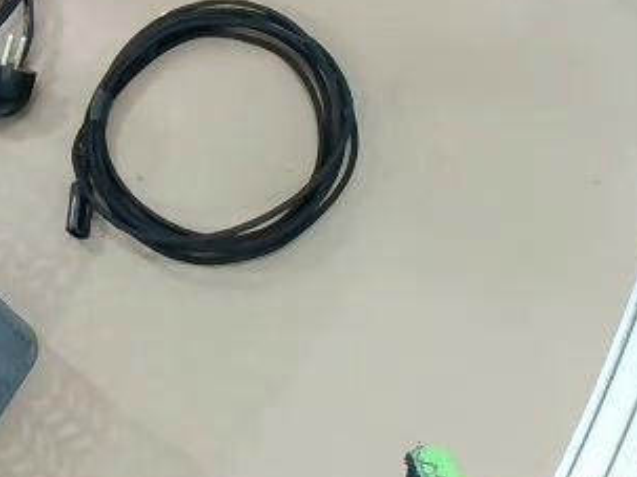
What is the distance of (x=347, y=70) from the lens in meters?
0.470

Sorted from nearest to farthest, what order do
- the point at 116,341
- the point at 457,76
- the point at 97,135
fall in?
1. the point at 116,341
2. the point at 97,135
3. the point at 457,76

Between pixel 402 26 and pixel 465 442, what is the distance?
0.865 ft

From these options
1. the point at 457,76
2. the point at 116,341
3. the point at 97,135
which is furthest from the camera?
the point at 457,76

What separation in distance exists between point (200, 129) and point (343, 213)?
0.330 ft

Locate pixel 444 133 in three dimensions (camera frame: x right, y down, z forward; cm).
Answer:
(7.8, -6.4, 45.9)

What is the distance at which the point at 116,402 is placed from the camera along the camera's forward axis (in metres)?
0.394

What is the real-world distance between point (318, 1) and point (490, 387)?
26.9 cm

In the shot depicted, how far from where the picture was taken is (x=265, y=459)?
0.389m

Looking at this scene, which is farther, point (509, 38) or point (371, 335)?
point (509, 38)

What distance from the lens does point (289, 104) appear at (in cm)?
45.9

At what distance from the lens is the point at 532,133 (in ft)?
1.519

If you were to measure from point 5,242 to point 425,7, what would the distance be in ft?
1.015

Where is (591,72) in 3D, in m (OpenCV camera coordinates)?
(0.185, -0.111, 0.482)

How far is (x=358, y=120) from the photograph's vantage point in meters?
0.458

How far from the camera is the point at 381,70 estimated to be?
1.546 ft

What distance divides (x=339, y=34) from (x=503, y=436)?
26.6 centimetres

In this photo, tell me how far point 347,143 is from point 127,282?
151 millimetres

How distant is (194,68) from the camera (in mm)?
466

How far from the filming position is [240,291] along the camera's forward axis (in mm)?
418

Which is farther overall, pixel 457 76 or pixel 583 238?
pixel 457 76

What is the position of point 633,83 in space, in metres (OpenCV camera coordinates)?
(0.216, -0.106, 0.481)
